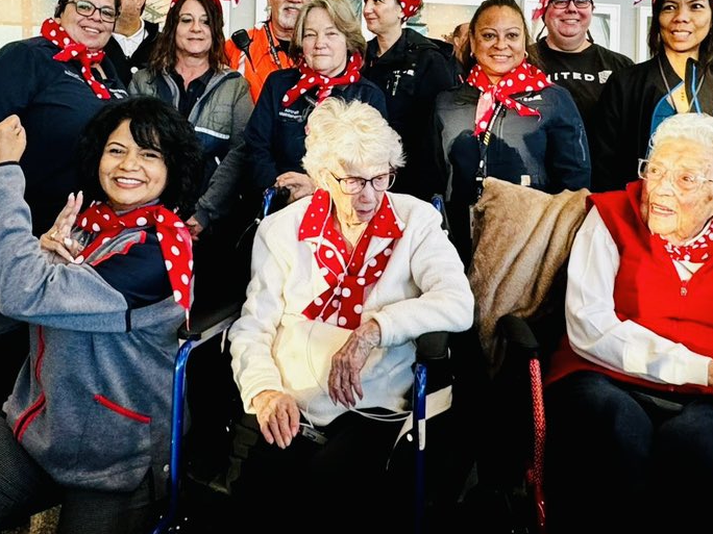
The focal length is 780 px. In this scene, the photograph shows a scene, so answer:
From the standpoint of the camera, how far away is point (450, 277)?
6.58 feet

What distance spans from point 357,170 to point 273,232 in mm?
288

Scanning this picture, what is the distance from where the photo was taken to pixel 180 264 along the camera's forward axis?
1909 millimetres

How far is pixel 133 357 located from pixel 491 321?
0.97m

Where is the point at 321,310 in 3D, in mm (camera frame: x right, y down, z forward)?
(-88, 112, 2038)

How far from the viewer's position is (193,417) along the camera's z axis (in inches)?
87.3

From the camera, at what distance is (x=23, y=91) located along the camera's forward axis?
2.44m

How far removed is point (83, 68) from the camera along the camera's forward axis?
8.45 feet

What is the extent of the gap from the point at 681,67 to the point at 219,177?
5.52ft

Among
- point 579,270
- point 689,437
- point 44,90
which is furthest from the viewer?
point 44,90

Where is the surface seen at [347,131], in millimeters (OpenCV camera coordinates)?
(-23, -359, 2060)

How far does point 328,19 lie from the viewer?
2.65 metres

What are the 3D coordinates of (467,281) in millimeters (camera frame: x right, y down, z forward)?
(290, 38, 2030)

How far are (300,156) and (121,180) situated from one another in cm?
80

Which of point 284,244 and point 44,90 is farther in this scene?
point 44,90

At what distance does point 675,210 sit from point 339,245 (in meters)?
0.88

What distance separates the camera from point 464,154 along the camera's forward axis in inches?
104

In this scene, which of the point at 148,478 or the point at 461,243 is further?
the point at 461,243

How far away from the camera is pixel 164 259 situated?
1.91 m

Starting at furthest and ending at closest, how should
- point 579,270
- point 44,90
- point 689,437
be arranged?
point 44,90
point 579,270
point 689,437

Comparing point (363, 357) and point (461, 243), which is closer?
point (363, 357)

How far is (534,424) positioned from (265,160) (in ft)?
4.35

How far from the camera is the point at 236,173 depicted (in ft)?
9.16
